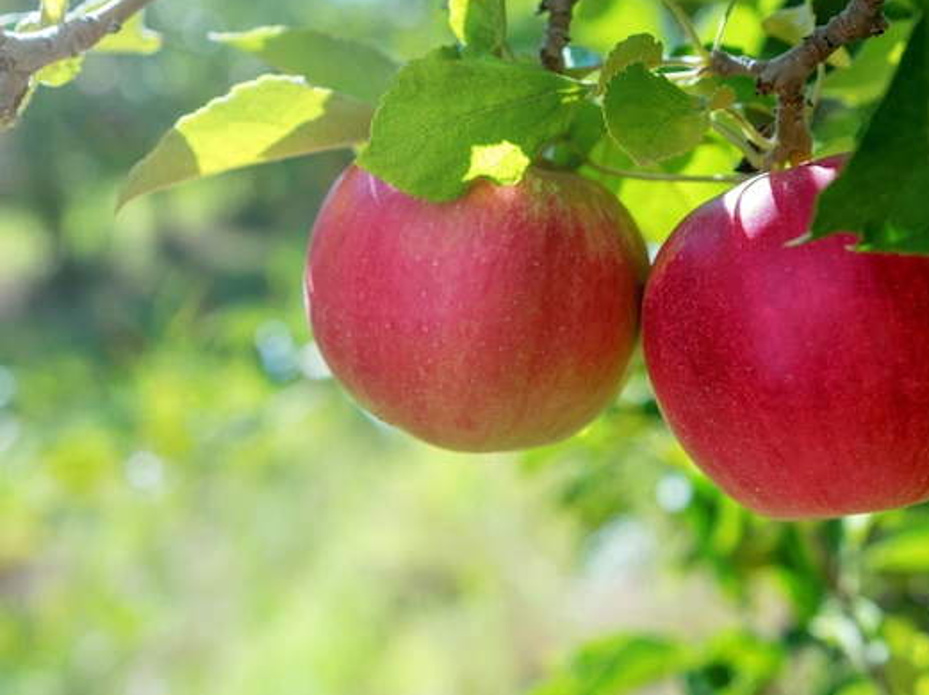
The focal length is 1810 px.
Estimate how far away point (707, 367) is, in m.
0.352
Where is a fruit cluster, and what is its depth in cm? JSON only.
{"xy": [707, 319], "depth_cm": 34.9}
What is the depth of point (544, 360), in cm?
38.3
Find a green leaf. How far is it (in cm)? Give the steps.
Pixel: (250, 132)
Opposite edges: (125, 180), (366, 104)
Apparent size = √((366 - 125)² + (180 - 104)²) = 253 px
Real size ≈ 5.6 cm
Distance = focal length · real size / apparent size = 1810 · 5.6 / 253 = 40.1 cm
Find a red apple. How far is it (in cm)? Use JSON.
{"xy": [844, 351], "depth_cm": 33.9}
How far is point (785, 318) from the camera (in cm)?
34.0
